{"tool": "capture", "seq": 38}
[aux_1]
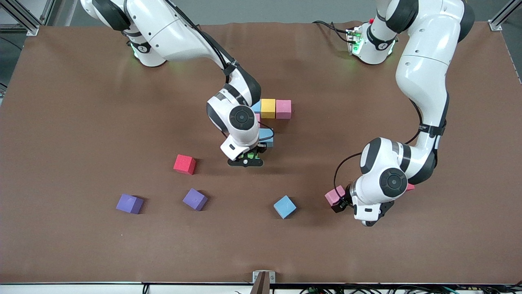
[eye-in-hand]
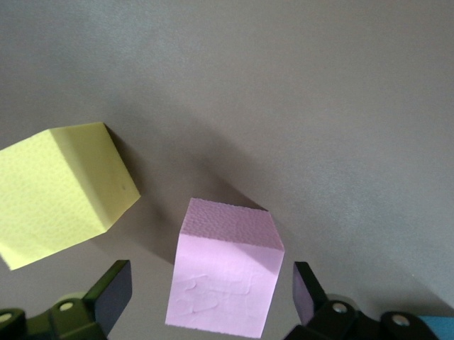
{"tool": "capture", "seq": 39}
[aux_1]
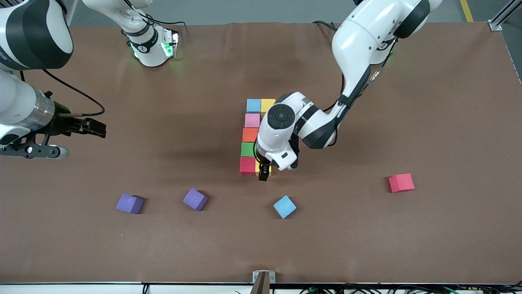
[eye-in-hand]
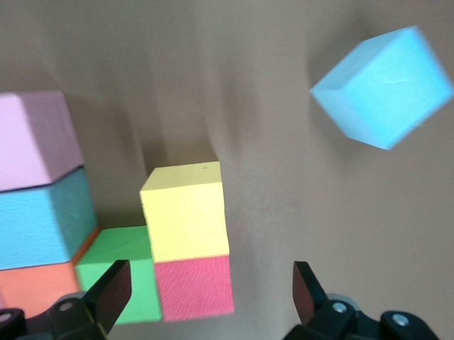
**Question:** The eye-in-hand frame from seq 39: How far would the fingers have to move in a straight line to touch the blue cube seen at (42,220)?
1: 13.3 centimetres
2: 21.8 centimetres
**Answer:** 1

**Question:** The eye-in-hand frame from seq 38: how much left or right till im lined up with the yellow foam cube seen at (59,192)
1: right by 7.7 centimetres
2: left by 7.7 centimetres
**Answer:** 2

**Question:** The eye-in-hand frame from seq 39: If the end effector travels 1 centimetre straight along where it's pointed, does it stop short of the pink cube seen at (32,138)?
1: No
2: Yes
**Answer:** 2

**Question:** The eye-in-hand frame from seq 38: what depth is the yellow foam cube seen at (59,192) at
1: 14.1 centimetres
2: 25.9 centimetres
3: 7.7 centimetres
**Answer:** 1

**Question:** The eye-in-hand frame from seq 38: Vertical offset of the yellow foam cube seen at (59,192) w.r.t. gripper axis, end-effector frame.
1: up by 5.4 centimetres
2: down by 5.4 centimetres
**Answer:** 1

